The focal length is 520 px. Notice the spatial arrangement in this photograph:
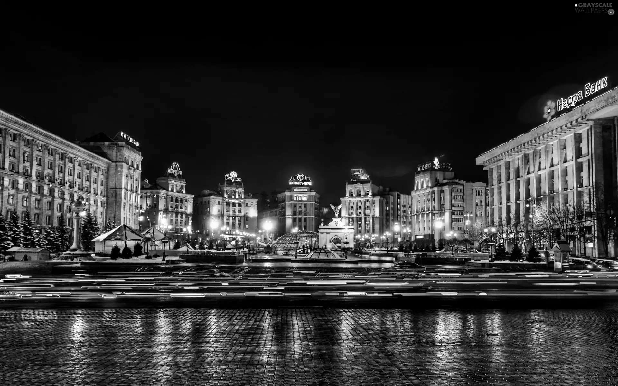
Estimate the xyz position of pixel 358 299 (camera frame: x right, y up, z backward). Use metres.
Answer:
(1.82, -3.95, -19.30)

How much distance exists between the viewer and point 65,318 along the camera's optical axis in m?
14.3

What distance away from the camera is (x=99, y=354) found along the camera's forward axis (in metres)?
9.63

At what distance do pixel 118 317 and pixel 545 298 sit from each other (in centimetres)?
1500

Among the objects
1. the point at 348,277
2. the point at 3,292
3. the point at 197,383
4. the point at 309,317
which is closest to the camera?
the point at 197,383

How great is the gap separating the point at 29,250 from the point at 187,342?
50.5 meters

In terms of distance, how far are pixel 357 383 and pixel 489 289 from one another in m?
16.7

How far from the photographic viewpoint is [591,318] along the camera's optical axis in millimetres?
14422

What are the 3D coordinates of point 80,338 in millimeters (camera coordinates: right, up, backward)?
(-4956, -3154, -11281)

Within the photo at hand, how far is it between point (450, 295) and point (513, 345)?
399 inches

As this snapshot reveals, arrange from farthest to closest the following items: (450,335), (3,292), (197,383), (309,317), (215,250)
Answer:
(215,250) → (3,292) → (309,317) → (450,335) → (197,383)

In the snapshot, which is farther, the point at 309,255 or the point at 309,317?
the point at 309,255

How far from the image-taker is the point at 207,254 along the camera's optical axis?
54812 millimetres

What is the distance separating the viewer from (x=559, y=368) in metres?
8.69

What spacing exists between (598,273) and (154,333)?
1248 inches

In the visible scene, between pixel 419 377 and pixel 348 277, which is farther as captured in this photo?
pixel 348 277

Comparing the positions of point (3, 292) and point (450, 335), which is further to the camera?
point (3, 292)

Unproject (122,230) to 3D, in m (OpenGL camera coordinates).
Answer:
(-21.15, -4.25, -58.94)

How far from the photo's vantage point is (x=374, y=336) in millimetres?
11688

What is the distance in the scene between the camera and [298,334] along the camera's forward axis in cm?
1188

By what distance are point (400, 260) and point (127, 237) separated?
30.4 meters

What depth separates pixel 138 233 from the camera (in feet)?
199

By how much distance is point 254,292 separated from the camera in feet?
68.8
